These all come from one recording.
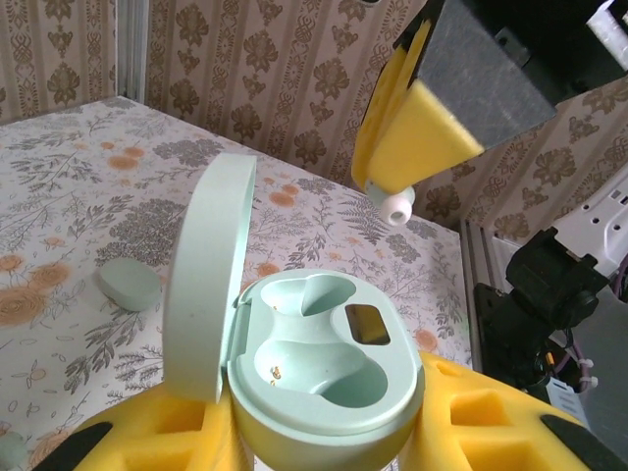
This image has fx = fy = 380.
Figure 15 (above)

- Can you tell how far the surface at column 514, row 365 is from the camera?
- Around 434mm.
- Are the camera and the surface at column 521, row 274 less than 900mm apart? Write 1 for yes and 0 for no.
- 1
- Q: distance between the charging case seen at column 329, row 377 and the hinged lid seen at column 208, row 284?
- Around 35mm.
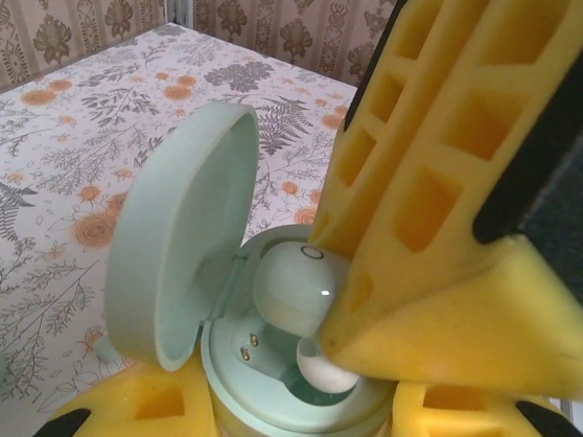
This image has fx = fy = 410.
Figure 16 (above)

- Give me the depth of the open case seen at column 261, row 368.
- Around 74mm.
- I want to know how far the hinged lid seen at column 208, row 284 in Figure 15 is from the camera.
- Around 59mm.
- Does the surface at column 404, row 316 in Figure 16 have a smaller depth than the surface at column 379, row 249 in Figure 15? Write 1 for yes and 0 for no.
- 1
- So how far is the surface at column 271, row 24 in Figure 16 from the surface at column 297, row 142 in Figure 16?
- Around 346mm.
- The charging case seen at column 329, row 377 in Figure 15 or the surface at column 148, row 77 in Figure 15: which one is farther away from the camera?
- The surface at column 148, row 77 in Figure 15.
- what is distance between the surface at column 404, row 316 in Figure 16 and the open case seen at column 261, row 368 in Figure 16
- Around 35mm.
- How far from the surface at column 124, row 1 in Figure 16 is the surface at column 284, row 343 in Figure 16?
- Around 804mm.
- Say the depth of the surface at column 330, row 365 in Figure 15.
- Around 79mm.
